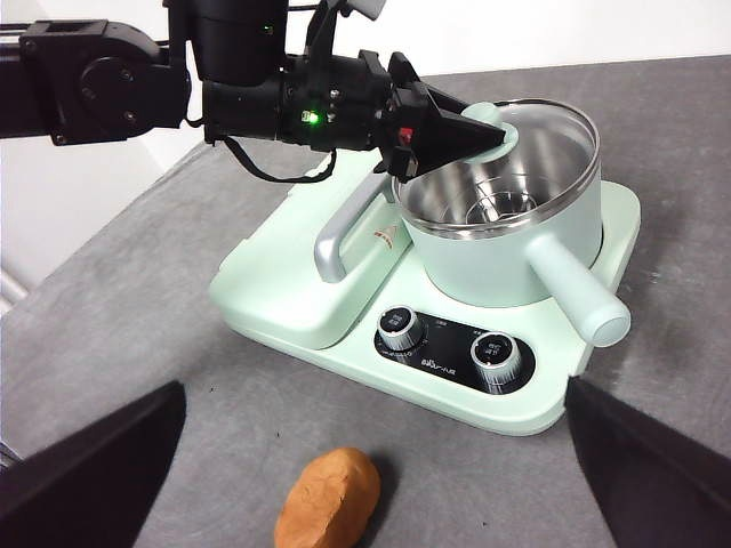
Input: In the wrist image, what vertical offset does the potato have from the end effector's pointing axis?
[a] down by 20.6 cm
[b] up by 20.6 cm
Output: [a] down by 20.6 cm
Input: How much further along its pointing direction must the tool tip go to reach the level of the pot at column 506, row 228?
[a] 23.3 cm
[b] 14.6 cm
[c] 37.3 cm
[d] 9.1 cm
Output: [a] 23.3 cm
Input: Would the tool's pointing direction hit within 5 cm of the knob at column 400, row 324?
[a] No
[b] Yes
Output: [a] No
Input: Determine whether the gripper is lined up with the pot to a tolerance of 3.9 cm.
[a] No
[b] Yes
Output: [a] No
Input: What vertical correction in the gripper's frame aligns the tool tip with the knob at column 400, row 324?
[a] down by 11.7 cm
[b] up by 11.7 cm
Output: [a] down by 11.7 cm
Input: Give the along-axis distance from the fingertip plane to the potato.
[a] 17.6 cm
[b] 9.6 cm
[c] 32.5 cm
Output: [a] 17.6 cm
